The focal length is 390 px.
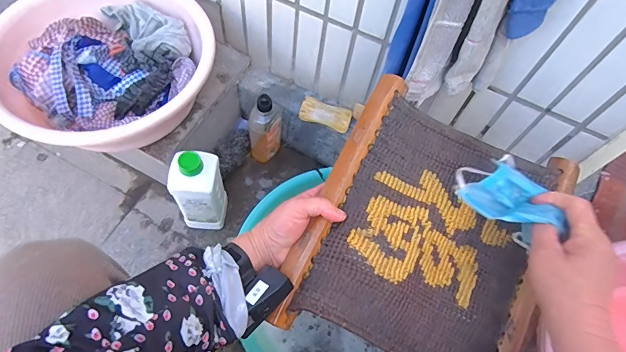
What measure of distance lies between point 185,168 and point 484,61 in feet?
1.620

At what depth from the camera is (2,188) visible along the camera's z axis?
0.842 metres

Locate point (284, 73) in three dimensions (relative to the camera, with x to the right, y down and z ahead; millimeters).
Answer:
(-63, -225, 864)

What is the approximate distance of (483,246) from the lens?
1.514 feet

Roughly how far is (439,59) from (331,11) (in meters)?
0.245

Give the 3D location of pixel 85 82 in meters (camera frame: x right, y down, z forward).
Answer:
(-0.388, -0.159, 0.670)

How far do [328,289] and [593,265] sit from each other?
24.6 cm

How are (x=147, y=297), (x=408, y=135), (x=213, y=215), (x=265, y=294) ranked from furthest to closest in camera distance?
1. (x=213, y=215)
2. (x=408, y=135)
3. (x=265, y=294)
4. (x=147, y=297)

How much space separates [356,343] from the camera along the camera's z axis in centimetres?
75.7

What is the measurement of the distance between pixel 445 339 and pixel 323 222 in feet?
0.603

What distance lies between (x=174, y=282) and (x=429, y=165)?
1.051 feet

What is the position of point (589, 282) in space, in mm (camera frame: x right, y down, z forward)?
(234, 90, 332)

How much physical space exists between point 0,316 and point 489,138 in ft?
2.423

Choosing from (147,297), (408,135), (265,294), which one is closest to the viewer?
(147,297)

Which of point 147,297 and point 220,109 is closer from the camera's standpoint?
point 147,297

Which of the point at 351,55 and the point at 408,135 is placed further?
the point at 351,55

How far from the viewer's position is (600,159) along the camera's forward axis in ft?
2.154

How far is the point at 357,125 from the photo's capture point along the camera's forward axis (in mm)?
499

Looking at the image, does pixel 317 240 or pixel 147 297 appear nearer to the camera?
pixel 147 297

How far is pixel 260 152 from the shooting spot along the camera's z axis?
0.924 metres

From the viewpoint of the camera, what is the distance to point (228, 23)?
804mm

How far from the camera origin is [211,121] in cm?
83.2

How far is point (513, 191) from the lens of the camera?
16.21 inches
